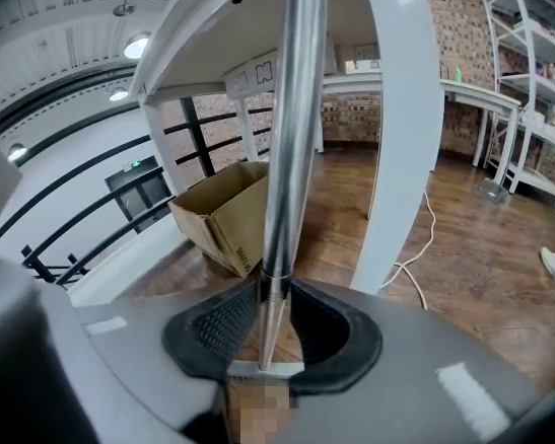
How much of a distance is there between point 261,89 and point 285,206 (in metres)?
0.623

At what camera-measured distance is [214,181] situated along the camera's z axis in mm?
681

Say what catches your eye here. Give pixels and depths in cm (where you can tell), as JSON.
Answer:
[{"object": "cardboard box", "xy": [226, 216], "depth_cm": 42.2}, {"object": "white cable", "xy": [429, 240]}, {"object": "shiny metal broom handle", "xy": [290, 101], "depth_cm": 5.4}, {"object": "wooden floor", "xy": [477, 275]}, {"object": "white table leg", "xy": [397, 121], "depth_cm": 9.4}]

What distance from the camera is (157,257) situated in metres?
0.699

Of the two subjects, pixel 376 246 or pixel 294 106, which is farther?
pixel 376 246

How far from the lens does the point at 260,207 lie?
54.2cm

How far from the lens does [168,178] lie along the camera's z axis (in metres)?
0.541

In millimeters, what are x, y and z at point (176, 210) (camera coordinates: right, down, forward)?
(-362, -34, 485)

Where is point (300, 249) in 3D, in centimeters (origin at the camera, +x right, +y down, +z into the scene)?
(9.6, 11.7, 63.2)

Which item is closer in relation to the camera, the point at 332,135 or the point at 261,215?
the point at 261,215

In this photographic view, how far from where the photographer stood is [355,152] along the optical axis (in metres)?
1.433

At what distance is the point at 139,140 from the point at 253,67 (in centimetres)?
61.9

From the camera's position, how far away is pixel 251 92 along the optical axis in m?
0.482

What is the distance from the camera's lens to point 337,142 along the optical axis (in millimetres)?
1679

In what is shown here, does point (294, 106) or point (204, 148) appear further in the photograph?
point (204, 148)

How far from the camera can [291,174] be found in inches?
2.76

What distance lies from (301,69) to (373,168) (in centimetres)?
134.5

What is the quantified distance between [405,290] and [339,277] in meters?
0.229
